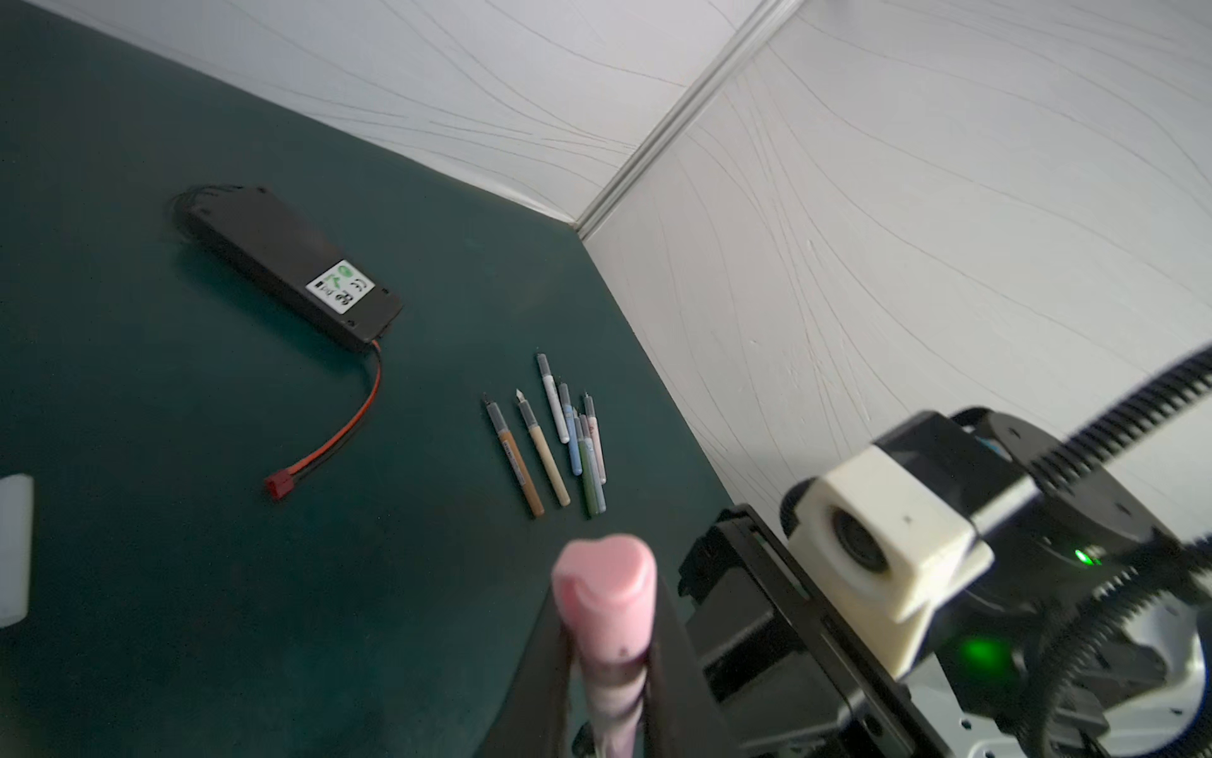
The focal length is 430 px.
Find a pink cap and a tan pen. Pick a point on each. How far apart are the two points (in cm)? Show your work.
Pink cap: at (595, 604), depth ≈ 6.1 cm
Tan pen: at (494, 412), depth ≈ 41.6 cm
Offset in the image plane ≈ 10.2 cm
Depth offset = 41.6 - 6.1 = 35.5 cm
Straight-line distance = √(offset in the image plane² + depth offset²) = √(10.2² + 35.5²) = 36.9 cm
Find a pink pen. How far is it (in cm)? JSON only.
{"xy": [591, 559], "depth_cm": 6.5}
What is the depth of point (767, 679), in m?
0.139
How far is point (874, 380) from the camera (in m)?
0.616
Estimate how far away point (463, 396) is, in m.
0.410
